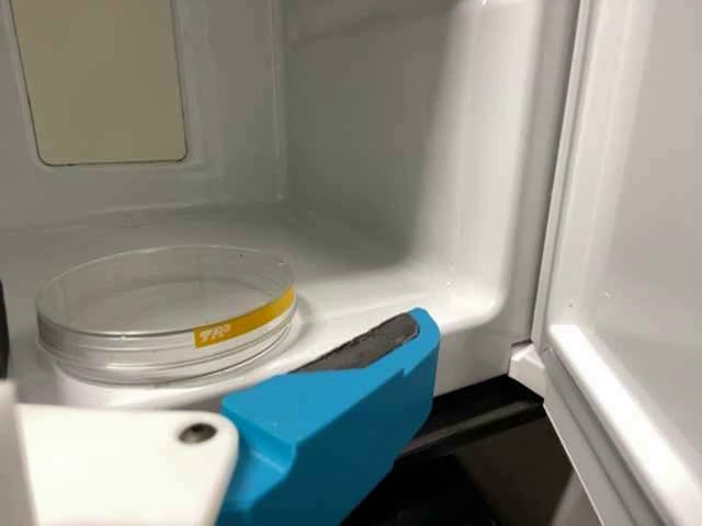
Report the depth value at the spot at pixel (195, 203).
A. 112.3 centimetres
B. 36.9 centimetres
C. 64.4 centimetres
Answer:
B. 36.9 centimetres
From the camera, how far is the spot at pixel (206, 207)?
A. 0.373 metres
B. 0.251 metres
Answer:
A. 0.373 metres
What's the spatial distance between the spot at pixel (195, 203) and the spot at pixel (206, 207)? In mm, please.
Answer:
8 millimetres.
